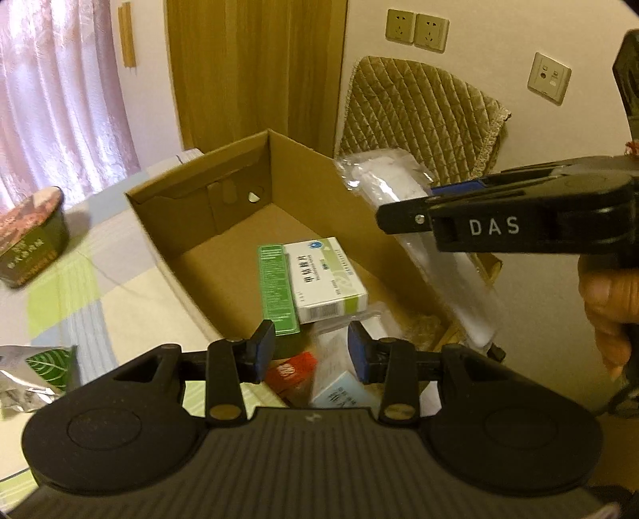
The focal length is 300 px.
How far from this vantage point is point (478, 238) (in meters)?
0.100

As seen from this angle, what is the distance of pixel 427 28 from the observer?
51.0cm

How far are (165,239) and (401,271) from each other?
298mm

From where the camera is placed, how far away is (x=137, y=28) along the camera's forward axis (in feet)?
1.680

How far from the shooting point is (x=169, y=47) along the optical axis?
0.421m

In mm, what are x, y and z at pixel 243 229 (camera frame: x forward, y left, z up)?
(427, 103, 36)

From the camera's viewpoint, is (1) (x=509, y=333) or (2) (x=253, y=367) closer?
(2) (x=253, y=367)

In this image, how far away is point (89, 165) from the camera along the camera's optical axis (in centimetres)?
106.4

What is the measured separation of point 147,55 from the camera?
524 millimetres

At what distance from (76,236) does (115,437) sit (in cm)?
52.7

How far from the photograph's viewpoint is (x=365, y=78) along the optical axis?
2.157 ft

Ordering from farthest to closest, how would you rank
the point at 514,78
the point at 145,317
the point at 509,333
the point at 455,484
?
the point at 509,333 → the point at 514,78 → the point at 145,317 → the point at 455,484

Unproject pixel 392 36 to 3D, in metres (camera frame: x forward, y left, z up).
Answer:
(0.585, -0.200, 0.551)

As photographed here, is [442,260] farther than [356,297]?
No

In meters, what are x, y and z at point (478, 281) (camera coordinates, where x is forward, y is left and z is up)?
(0.156, -0.097, -0.016)

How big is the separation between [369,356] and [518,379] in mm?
52

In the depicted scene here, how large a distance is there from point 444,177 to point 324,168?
16.03 inches

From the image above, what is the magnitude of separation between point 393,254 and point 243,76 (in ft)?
1.752

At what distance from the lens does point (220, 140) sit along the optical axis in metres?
0.646

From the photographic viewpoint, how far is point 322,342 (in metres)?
0.294

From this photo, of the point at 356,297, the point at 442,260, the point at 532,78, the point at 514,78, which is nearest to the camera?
the point at 442,260

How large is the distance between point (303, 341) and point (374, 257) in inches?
5.39

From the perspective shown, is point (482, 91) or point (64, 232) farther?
point (482, 91)
